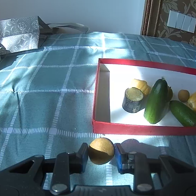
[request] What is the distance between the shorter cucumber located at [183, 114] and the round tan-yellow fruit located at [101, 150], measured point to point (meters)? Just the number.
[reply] 0.177
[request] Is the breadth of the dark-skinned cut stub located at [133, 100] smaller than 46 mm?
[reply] yes
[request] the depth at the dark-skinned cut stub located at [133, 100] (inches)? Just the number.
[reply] 9.3
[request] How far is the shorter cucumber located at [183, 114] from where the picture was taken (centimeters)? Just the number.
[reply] 23.1
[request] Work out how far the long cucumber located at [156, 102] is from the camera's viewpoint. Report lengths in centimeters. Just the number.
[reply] 22.2
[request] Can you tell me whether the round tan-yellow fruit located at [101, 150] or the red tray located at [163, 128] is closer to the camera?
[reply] round tan-yellow fruit
